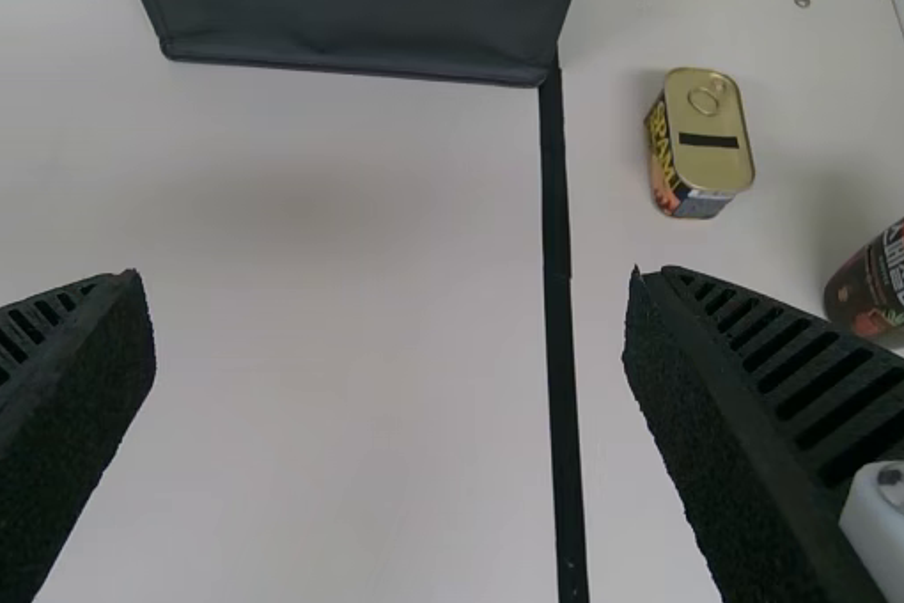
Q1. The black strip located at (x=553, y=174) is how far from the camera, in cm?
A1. The black strip located at (x=553, y=174) sits 51 centimetres from the camera.

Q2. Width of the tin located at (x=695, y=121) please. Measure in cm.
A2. The tin located at (x=695, y=121) has a width of 6 centimetres.

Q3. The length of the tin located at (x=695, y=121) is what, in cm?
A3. The longest visible dimension of the tin located at (x=695, y=121) is 11 centimetres.

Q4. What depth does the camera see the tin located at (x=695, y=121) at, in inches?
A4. The distance from the camera to the tin located at (x=695, y=121) is 19 inches.

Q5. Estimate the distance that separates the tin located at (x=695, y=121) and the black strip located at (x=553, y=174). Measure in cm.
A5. Measured point to point, the tin located at (x=695, y=121) and the black strip located at (x=553, y=174) are 10 centimetres apart.

